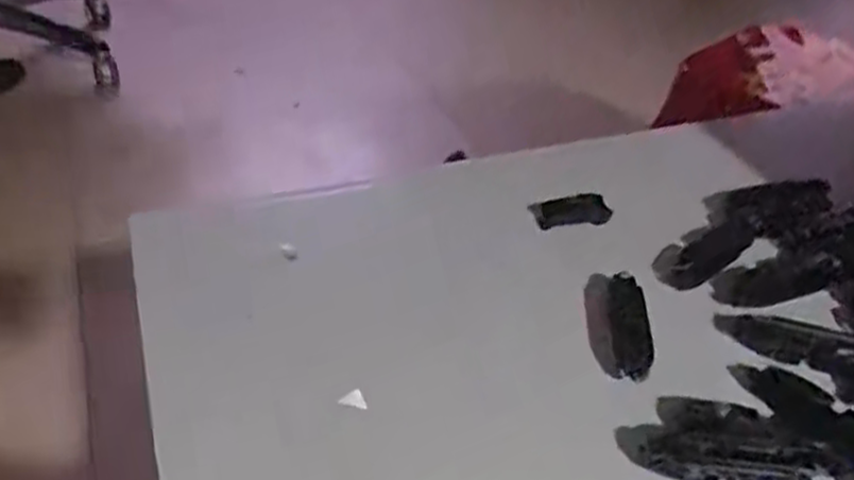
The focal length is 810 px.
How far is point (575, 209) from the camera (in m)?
0.536
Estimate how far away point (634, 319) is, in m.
0.438
